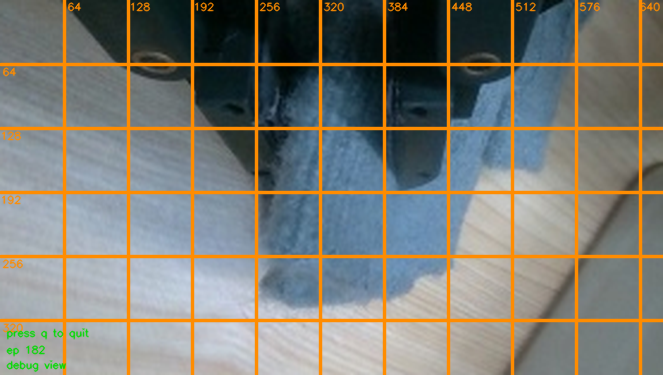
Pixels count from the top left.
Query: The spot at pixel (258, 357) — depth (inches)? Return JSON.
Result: {"value_in": 6.6}
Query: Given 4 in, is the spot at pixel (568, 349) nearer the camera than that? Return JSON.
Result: {"value": false}
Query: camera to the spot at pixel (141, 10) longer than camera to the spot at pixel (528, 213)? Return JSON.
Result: {"value": false}
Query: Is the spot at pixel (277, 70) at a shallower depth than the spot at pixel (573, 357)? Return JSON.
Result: {"value": true}
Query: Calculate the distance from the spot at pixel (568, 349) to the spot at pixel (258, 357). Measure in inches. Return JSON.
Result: {"value_in": 4.9}
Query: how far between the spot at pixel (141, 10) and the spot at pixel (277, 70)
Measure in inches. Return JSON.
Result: {"value_in": 1.0}
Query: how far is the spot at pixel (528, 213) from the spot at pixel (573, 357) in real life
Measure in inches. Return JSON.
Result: {"value_in": 2.4}
